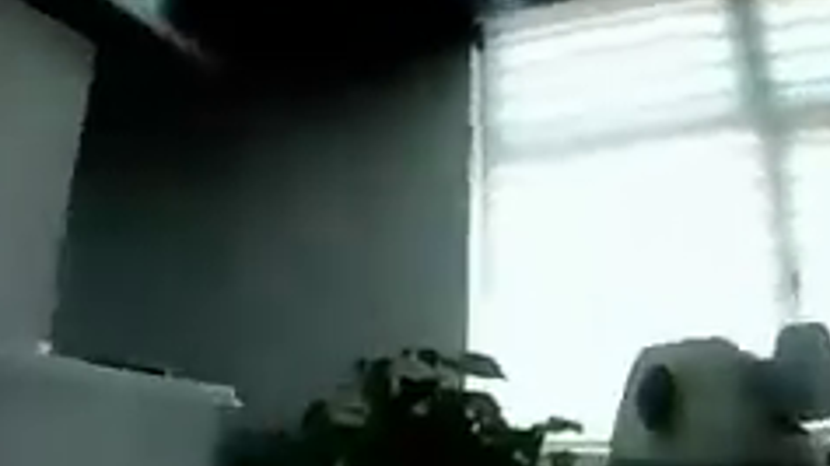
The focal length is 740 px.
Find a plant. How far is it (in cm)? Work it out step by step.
Pixel: (411, 429)
Endpoints: (291, 443), (574, 428)
Size in the image = sqrt((574 - 291)**2 + (443 - 428)**2) = 283 px
Real size ~ 40.5 cm
Distance = focal length * real size / size in the image = 740 * 40.5 / 283 = 105.9 cm
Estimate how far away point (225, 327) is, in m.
3.27
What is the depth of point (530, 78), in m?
2.94
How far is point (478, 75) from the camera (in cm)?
304.7
